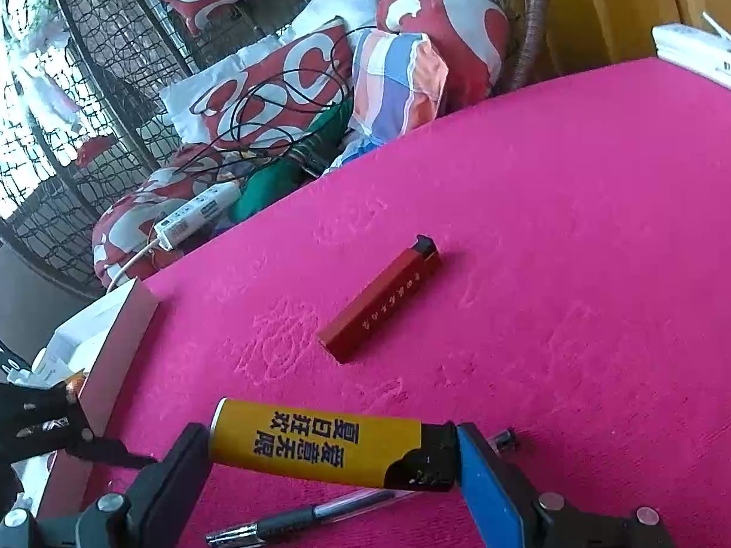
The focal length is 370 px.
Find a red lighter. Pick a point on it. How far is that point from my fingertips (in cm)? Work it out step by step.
Where the fingertips would meet: at (333, 428), depth: about 12.9 cm
Red lighter: at (382, 300), depth: about 18.5 cm
Ahead = object depth - fingertip depth = 18.5 - 12.9 = 5.6 cm
Right of the fingertips: about 2.6 cm
Down from the fingertips: about -5.0 cm
Straight-line distance = sqrt(ahead^2 + right^2 + down^2) = sqrt(5.6^2 + 2.6^2 + (-5.0)^2) = 7.9 cm
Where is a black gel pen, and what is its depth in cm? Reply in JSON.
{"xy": [311, 521], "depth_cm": 13.4}
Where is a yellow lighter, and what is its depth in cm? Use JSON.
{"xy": [323, 446], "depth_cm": 10.6}
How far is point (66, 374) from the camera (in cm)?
37.2
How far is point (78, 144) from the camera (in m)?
0.59
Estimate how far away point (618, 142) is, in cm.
16.9
